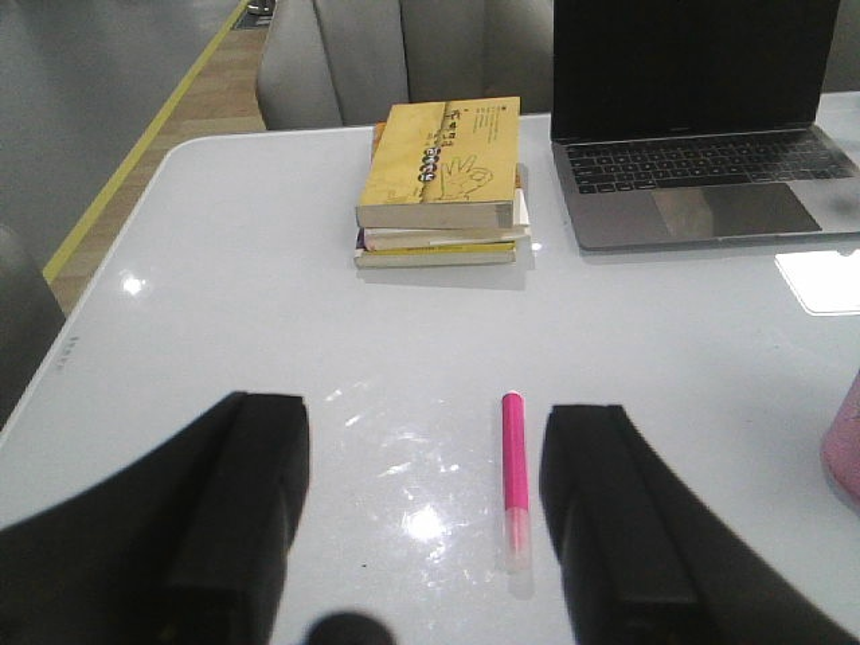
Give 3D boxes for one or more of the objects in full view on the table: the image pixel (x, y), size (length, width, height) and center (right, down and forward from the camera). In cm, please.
pink marker pen: [516, 500]; [11.7, 1.5, 1.7]; [5.7, 10.2, 44.3] cm

